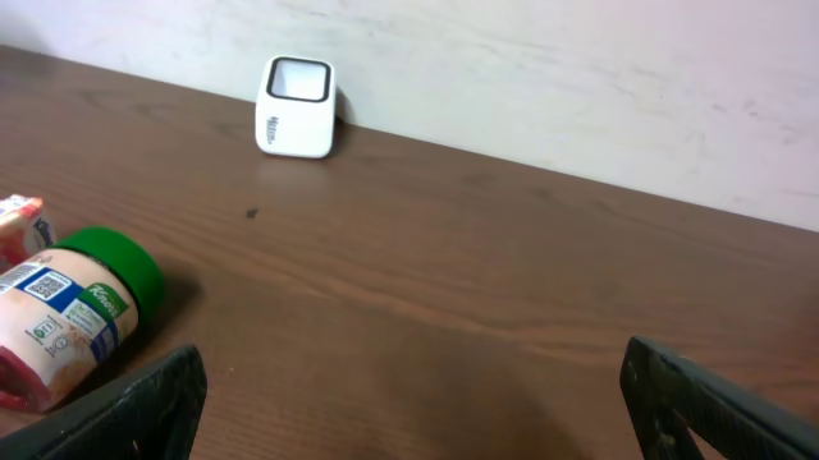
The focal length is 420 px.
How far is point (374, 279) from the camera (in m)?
0.342
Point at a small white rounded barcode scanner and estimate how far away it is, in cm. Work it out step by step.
Location: (297, 88)
Opposite edges: (256, 103), (334, 110)
Span in pixels = √((334 − 256)² + (110 − 103)²) = 78 px
Real span ≈ 8.6 cm
Depth = focal length × real span ÷ span in pixels = 420 × 8.6 ÷ 78 = 46.3 cm
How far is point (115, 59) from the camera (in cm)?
62.4
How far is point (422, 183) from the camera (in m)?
0.490
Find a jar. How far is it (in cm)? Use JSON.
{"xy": [81, 293], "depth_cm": 21.0}
